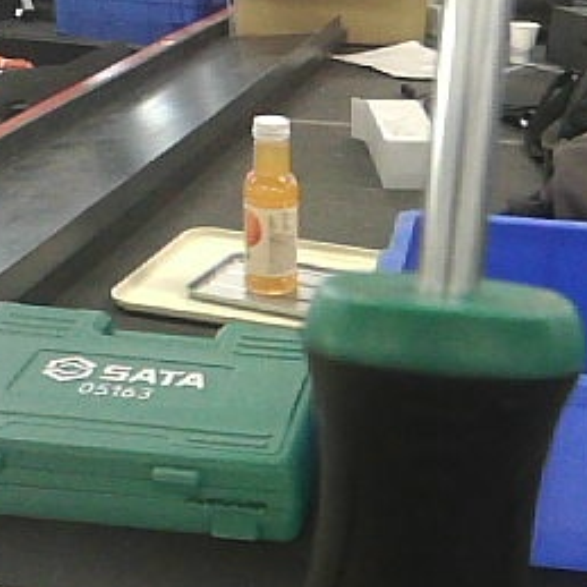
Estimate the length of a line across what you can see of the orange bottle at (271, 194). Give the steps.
Actual span ≈ 19.7 cm
Opposite edges: (271, 116), (271, 295)
Span in the image = 295 − 116 = 179 px
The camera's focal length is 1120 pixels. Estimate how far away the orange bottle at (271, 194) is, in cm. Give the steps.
Depth = focal length × actual span ÷ span in the image = 1120 × 19.7 ÷ 179 = 123.3 cm
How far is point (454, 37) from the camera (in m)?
0.11
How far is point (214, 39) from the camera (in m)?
2.55
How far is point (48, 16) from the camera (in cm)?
330.8
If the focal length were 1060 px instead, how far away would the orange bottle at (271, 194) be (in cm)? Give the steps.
Depth = focal length × actual span ÷ span in the image = 1060 × 19.7 ÷ 179 = 116.7 cm
